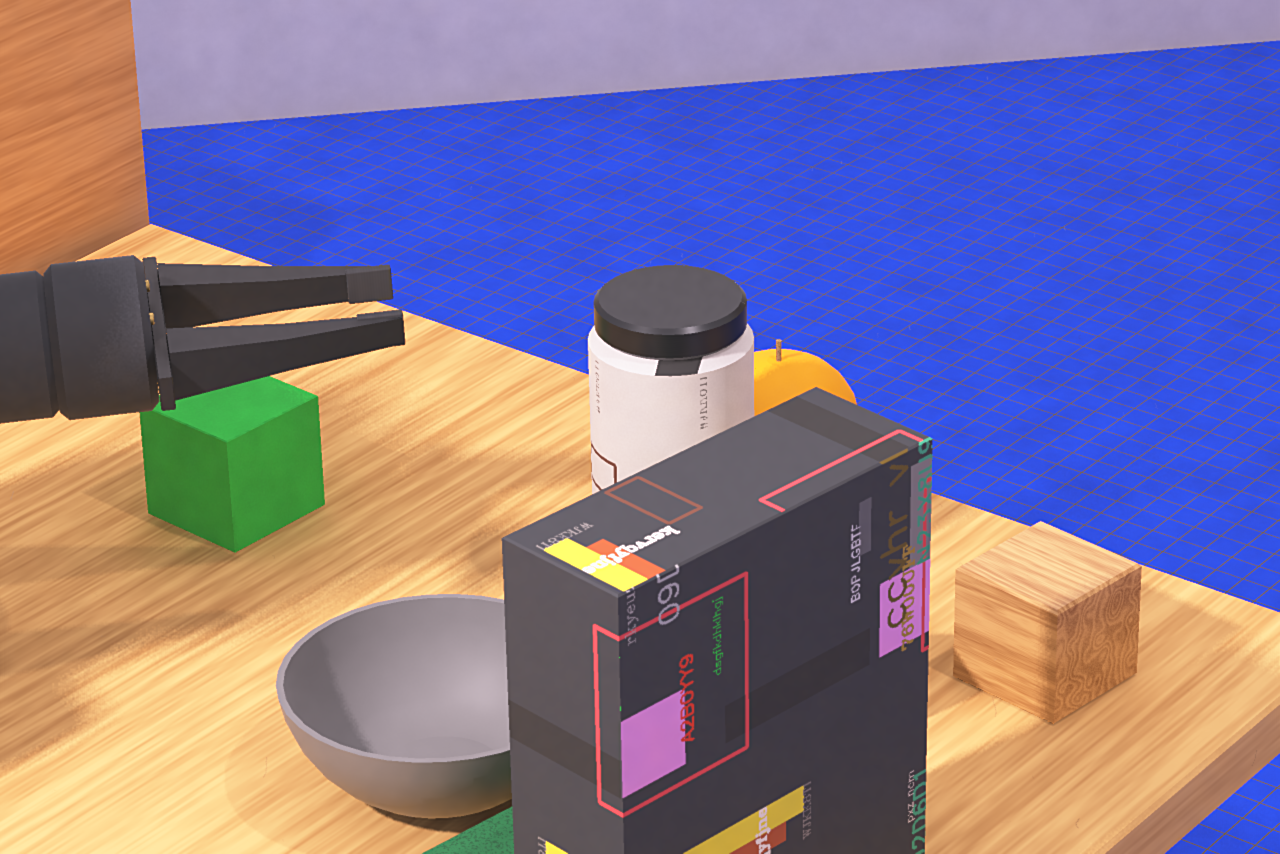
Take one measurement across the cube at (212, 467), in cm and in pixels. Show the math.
Real span ≈ 8.1 cm
Opposite edges: (145, 473), (321, 458)
Span in the image = sqrt((321 - 145)^2 + (473 - 458)^2) = 177 px
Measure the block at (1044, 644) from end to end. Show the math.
Real span ≈ 8.5 cm
Opposite edges: (1041, 717), (1050, 526)
Span in the image = sqrt((1050 - 1041)^2 + (717 - 526)^2) = 191 px
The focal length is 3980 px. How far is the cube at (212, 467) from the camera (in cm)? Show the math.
Depth = focal length * real span / span in the image = 3980 * 8.1 / 177 = 182.1 cm
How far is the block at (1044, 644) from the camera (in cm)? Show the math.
Depth = focal length * real span / span in the image = 3980 * 8.5 / 191 = 177.1 cm
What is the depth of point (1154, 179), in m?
4.233
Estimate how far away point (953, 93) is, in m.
4.445
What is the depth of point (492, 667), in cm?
167.1
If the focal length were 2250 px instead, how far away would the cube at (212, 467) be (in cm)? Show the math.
Depth = focal length * real span / span in the image = 2250 * 8.1 / 177 = 103.0 cm
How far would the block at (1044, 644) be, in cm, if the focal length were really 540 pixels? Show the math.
Depth = focal length * real span / span in the image = 540 * 8.5 / 191 = 24.0 cm
